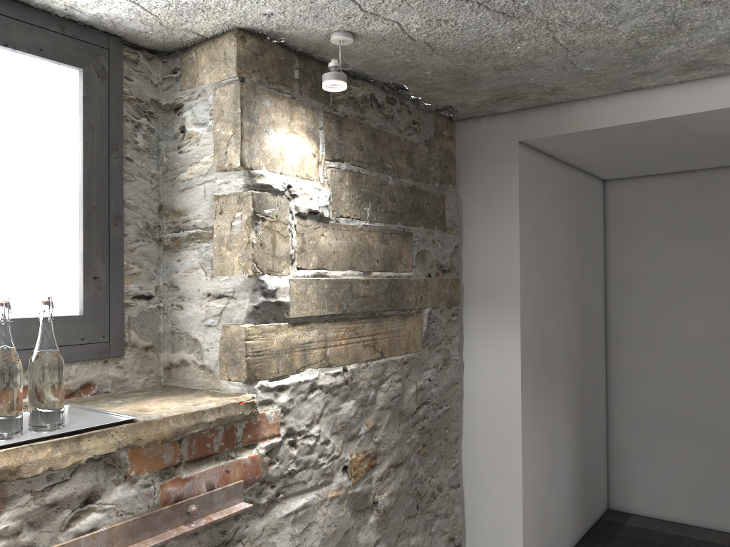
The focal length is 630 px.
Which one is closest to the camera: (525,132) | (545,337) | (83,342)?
(83,342)

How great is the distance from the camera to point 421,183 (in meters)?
2.64

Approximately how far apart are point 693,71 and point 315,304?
160 cm

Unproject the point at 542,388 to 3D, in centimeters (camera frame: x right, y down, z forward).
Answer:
(84, 54, 298)

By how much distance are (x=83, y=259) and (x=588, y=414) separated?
2835mm

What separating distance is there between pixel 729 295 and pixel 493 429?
1681 mm

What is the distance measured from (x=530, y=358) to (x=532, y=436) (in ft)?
1.16

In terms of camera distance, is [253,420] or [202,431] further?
[253,420]

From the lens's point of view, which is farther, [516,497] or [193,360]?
[516,497]

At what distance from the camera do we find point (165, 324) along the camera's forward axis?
6.64ft

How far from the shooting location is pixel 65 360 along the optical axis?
176 cm

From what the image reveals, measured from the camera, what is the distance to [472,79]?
7.73ft

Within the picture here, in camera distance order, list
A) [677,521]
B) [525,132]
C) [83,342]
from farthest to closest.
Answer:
1. [677,521]
2. [525,132]
3. [83,342]

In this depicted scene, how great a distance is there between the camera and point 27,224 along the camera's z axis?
5.60 feet

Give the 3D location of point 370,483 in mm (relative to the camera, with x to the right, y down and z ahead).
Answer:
(19, 766, 2300)

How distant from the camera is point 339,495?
213 centimetres

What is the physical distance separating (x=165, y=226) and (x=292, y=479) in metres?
0.90

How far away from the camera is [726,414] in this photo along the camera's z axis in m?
3.50

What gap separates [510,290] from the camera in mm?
2795

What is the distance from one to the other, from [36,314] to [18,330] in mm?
77

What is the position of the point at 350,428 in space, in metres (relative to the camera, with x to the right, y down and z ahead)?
(-0.05, 0.54, 2.21)

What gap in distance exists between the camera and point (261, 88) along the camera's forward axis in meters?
1.89

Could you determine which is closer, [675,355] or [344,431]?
[344,431]
